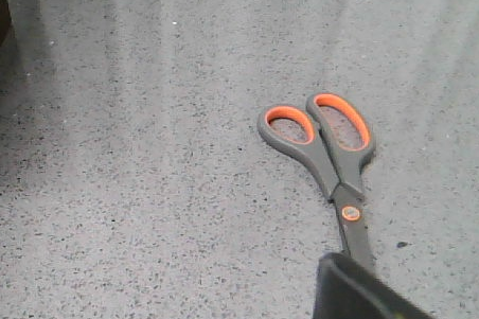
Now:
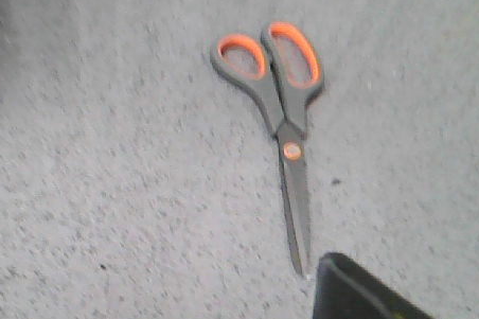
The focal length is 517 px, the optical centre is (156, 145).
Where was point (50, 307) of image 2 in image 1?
out of view
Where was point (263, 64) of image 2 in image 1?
[311, 131]
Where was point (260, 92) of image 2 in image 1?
[311, 157]
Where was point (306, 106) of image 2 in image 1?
[361, 171]
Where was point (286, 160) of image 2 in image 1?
[345, 222]
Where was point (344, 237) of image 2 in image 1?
[418, 301]
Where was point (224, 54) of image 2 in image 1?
[271, 124]
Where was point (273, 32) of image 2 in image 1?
[319, 102]
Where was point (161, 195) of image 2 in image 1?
[219, 261]
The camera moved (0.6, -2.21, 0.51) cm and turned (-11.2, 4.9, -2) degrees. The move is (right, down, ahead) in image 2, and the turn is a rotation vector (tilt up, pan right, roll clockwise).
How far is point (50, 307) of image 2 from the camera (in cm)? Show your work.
Same point in image 1: out of view, so can't triangulate
Depth by eye ≈ 27.1 cm
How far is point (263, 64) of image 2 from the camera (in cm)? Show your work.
Same point in image 1: (311, 131)
Lens distortion: small
Without the rotation = (311, 131) rotated by (11.2, -4.9, 2) degrees = (269, 34)
Shift in y = 34 - 64 = -30 px
Pixels from centre = 34 - 145 = -111 px
Depth = (focal length * move down - pixels from centre * move ahead) / shift = (517 * (-2.21) - (-111) * 0.51) / (-30) = (-1142.57 - (-56.61)) / (-30) = -1085.96 / (-30) = 36.2 cm
